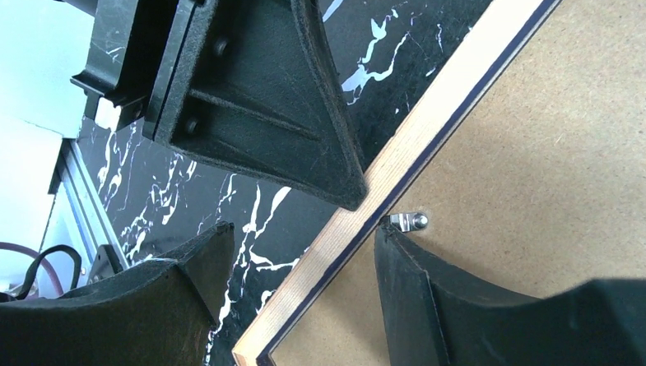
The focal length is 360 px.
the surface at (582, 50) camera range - 5 inches
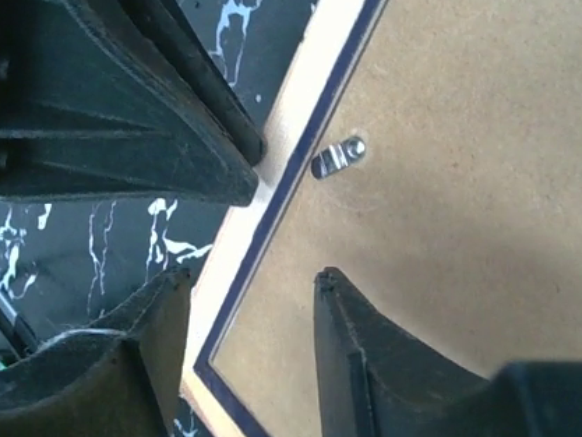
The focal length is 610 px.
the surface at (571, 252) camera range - 6 inches
